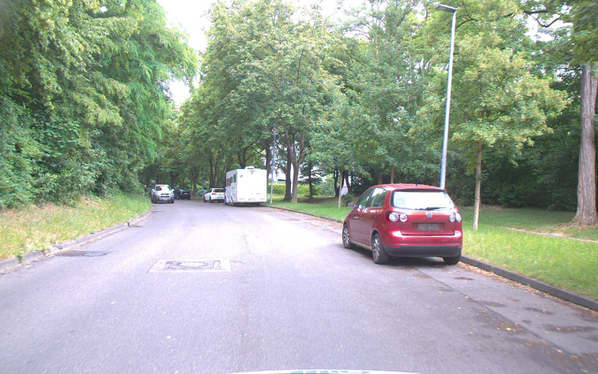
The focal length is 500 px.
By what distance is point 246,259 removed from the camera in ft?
32.6

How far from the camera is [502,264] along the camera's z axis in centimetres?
927

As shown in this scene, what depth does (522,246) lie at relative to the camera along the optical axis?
10.5 metres

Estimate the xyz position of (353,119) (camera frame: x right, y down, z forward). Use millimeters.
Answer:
(2063, -2528, 20793)

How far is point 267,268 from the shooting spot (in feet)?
29.2

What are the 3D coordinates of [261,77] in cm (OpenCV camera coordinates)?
(-280, -671, 3322)

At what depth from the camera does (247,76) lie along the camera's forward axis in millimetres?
38396

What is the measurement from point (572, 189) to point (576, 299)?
61.2ft

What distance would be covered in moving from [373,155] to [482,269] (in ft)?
45.6

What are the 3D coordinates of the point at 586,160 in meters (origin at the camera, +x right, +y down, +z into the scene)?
(11.00, -0.89, 19.55)

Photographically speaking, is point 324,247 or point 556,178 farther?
point 556,178

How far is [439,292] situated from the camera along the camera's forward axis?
23.7 ft

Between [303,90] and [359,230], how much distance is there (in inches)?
921

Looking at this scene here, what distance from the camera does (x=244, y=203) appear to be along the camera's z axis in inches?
1595

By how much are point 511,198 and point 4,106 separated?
24272 millimetres

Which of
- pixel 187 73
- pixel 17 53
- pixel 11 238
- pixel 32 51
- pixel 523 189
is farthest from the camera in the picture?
pixel 523 189

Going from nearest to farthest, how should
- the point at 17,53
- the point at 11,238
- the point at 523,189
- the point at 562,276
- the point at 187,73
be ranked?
1. the point at 562,276
2. the point at 11,238
3. the point at 17,53
4. the point at 187,73
5. the point at 523,189

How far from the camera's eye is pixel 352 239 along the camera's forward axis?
12199mm

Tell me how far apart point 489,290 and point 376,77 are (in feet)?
56.8

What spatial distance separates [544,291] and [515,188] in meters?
21.0

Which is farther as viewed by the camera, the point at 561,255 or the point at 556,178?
the point at 556,178

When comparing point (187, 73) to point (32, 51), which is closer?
point (32, 51)

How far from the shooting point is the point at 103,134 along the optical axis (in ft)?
78.1
